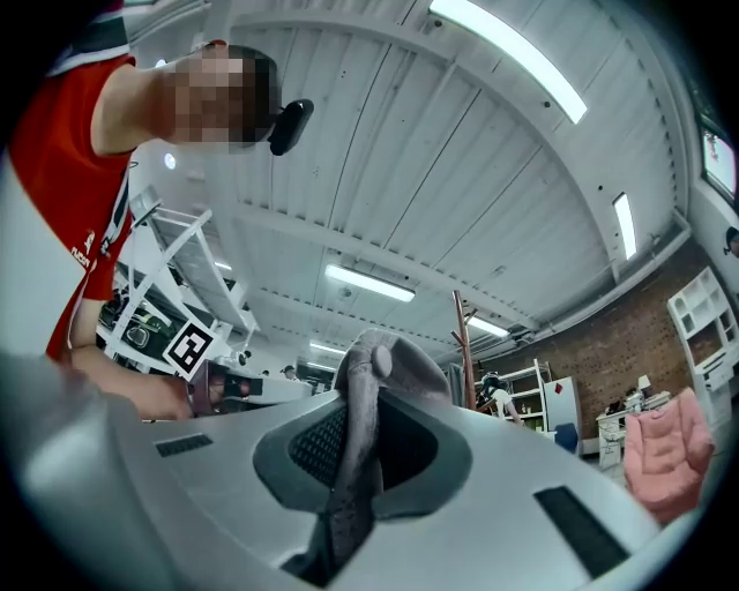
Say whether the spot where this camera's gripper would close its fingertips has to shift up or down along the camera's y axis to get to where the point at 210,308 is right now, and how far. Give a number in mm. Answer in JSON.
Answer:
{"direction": "down", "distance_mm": 122}

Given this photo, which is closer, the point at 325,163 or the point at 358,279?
the point at 325,163

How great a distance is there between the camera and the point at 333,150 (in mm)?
1246

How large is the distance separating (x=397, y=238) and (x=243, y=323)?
2.259 metres

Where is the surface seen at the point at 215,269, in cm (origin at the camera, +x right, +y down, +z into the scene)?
(-123.8, -21.0, 112.2)

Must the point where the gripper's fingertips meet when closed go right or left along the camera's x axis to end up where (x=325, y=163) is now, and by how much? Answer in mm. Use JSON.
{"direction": "left", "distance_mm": 402}

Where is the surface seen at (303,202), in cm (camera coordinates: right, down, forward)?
(-72.5, -101.4, 169.9)

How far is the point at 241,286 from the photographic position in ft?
8.373

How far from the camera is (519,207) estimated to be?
132.7 centimetres

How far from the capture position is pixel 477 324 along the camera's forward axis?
253.1 cm

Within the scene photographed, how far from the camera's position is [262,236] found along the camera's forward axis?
2.129m

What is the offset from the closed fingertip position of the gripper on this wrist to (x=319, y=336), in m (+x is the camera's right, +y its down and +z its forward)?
(-1.328, 1.028, 4.340)

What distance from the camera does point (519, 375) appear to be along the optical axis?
2.751 m

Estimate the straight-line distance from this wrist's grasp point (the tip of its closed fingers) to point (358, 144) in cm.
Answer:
170.9

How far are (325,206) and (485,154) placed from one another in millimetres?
1607

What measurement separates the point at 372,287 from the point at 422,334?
7.562ft

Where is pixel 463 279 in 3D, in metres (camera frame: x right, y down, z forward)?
(1.337, -0.225, 2.305)

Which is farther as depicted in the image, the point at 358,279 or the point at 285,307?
the point at 285,307

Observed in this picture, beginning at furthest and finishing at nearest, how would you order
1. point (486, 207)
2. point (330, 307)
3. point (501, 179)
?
point (330, 307)
point (486, 207)
point (501, 179)

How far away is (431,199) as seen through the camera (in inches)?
59.25

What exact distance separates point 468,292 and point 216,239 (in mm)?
4168

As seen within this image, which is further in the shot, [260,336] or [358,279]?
[260,336]

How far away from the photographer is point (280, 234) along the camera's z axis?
2.095m

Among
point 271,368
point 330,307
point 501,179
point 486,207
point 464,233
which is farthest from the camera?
point 271,368

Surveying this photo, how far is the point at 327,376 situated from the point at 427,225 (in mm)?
4668

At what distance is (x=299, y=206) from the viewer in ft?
5.708

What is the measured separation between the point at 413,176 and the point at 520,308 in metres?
2.945
